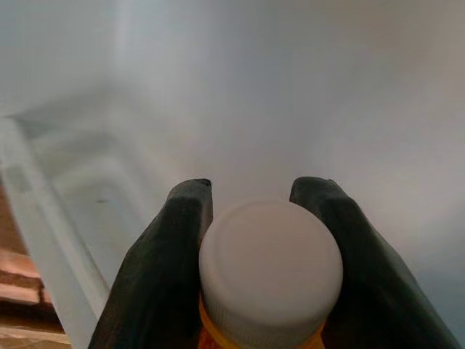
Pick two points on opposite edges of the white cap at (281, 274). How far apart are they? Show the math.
Physical size ≈ 2.8 cm
Opposite edges: (200, 274), (341, 274)
Size in the image = 341 - 200 = 141 px
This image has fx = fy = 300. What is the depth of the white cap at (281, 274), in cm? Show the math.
Depth = focal length · physical size / size in the image = 300 · 2.8 / 141 = 6.0 cm
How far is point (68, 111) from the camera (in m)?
0.21
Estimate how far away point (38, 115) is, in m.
0.20
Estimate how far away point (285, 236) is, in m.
0.06
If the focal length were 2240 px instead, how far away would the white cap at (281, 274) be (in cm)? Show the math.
Depth = focal length · physical size / size in the image = 2240 · 2.8 / 141 = 44.5 cm
